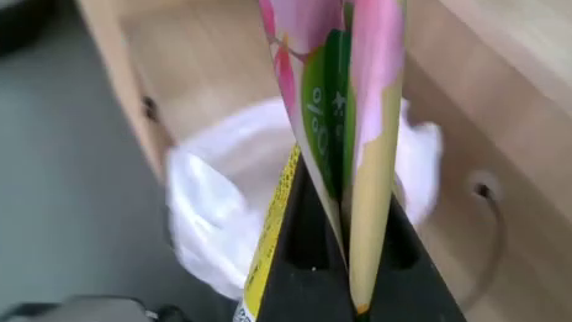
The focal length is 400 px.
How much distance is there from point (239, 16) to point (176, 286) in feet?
2.527

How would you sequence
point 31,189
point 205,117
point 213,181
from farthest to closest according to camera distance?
point 31,189 > point 205,117 > point 213,181

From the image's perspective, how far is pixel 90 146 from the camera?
1376 millimetres

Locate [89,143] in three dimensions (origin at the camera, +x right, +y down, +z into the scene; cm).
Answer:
(-67.2, -5.8, 138.2)

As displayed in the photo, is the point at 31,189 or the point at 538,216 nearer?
the point at 538,216

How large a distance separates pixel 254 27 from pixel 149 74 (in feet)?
0.723

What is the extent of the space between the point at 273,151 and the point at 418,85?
0.335m

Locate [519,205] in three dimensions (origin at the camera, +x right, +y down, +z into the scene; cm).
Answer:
(37.3, 7.1, 62.9)

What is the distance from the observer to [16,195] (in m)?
1.265

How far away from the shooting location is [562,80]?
386 millimetres

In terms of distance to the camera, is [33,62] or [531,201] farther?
[33,62]

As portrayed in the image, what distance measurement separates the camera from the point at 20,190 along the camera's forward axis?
50.21 inches

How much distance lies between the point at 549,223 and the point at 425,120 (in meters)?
0.254

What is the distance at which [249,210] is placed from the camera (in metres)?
0.507

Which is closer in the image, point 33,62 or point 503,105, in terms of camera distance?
point 503,105

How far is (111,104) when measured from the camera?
147.1 cm

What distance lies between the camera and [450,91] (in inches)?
28.39

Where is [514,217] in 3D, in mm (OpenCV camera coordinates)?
(358, 89, 616)

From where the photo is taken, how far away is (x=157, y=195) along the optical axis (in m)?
1.291

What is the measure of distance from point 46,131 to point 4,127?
0.143m

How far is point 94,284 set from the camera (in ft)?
3.742

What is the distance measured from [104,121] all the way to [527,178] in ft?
4.310

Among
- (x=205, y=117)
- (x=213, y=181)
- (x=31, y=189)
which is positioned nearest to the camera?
(x=213, y=181)
